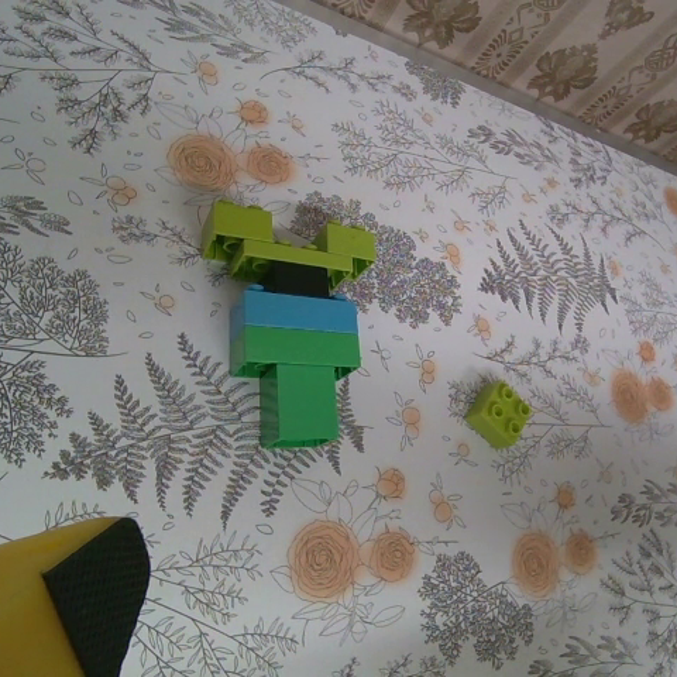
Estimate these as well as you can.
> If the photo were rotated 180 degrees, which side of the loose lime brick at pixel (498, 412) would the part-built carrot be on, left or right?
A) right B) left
A
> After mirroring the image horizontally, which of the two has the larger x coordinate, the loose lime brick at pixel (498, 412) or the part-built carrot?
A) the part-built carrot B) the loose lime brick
A
